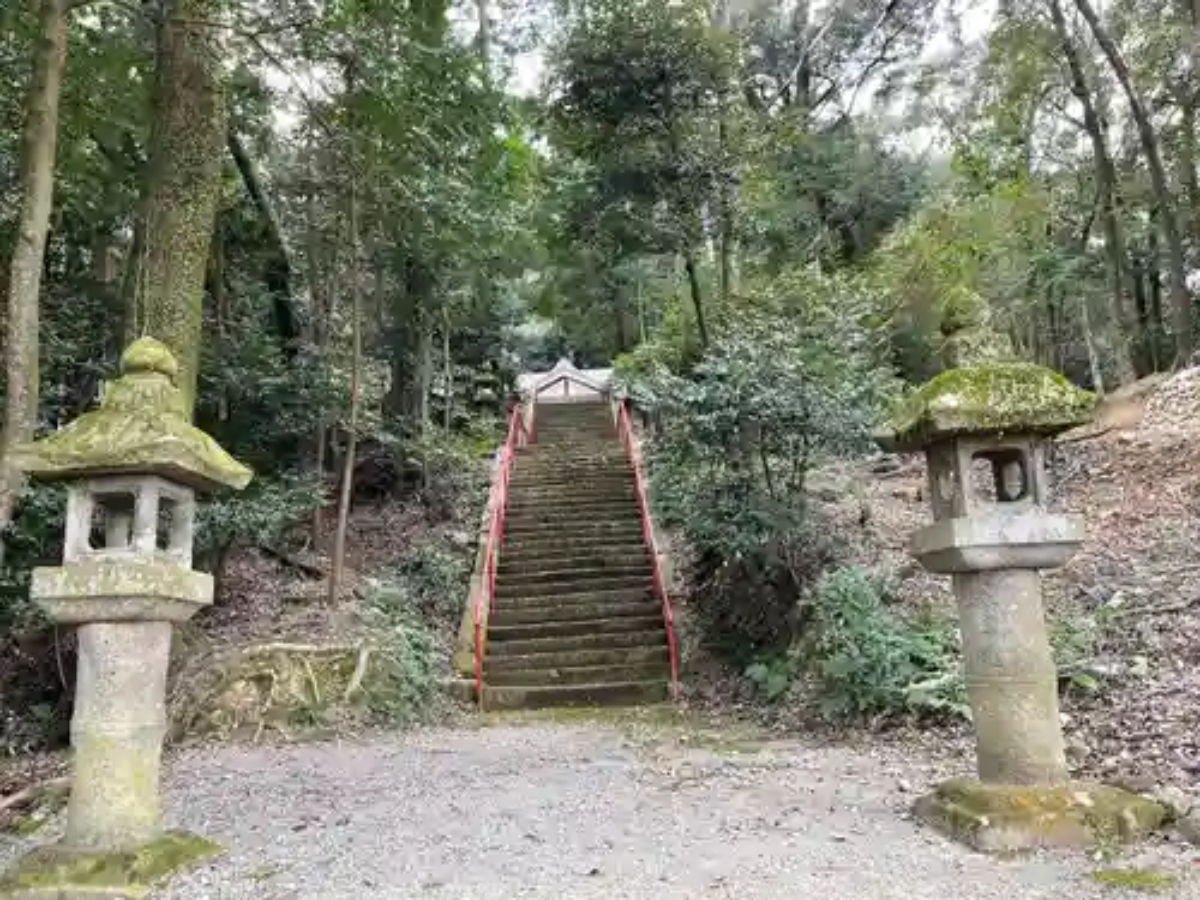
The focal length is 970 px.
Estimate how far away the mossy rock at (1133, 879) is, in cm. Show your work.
Opposite edges: (1092, 875), (1174, 881)
True size ≈ 30.9 cm
Size in pixels = √((1174 − 1092)² + (881 − 875)²) = 82 px
Depth = focal length × true size ÷ size in pixels = 970 × 30.9 ÷ 82 = 365.5 cm
